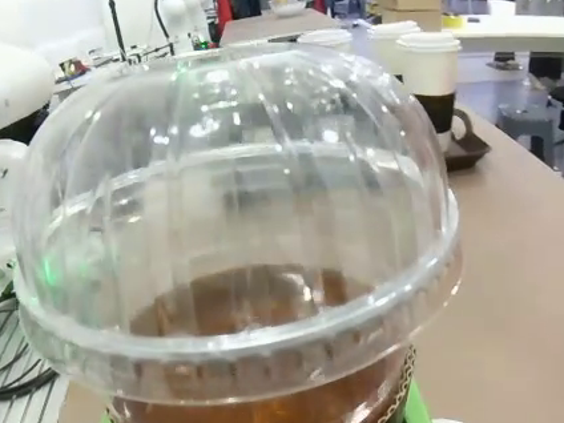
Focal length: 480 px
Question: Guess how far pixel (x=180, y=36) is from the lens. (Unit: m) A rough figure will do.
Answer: It's about 2.27 m away.

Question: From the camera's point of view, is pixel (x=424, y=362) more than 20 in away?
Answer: No

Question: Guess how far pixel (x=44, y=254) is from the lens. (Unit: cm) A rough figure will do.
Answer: It's roughly 8 cm from the lens.

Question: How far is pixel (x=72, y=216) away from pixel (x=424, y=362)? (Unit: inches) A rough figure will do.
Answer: Estimated: 13 in.

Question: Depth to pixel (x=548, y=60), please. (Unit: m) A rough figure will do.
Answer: I'd say 3.71 m.

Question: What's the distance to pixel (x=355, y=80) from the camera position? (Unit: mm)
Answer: Pixel (x=355, y=80) sits about 91 mm away.

